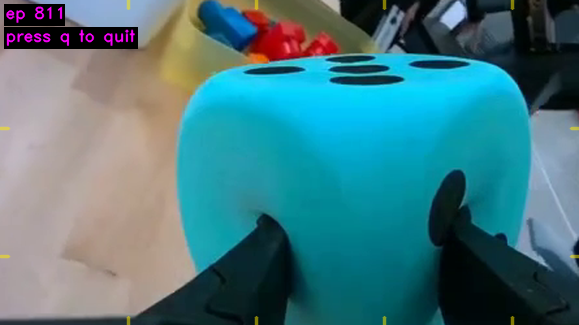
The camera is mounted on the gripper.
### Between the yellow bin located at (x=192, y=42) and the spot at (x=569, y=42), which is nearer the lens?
Checking the spot at (x=569, y=42) against the yellow bin located at (x=192, y=42), the one with less depth is the spot at (x=569, y=42).

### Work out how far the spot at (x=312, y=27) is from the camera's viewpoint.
The distance from the camera to the spot at (x=312, y=27) comes out to 21.5 in.

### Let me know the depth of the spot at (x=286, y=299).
Seen from the camera, the spot at (x=286, y=299) lies at a depth of 3.8 in.

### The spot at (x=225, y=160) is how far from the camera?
The camera is separated from the spot at (x=225, y=160) by 4.0 in.

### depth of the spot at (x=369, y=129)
In this image, the depth of the spot at (x=369, y=129) is roughly 3.1 in.

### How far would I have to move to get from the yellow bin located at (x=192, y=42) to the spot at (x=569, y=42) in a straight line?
distance from the yellow bin located at (x=192, y=42) to the spot at (x=569, y=42) is roughly 10.6 in

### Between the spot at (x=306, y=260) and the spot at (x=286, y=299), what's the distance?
The straight-line distance between the spot at (x=306, y=260) and the spot at (x=286, y=299) is 0.6 in.

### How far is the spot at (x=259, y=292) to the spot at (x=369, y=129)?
In the real scene, the spot at (x=259, y=292) and the spot at (x=369, y=129) are separated by 1.4 in, point to point.

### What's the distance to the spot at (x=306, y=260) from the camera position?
The estimated depth of the spot at (x=306, y=260) from the camera is 3.4 in.

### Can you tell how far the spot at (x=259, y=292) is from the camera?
The estimated depth of the spot at (x=259, y=292) from the camera is 2.8 in.

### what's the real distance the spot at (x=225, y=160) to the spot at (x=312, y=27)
The spot at (x=225, y=160) and the spot at (x=312, y=27) sit about 19.0 in from each other.

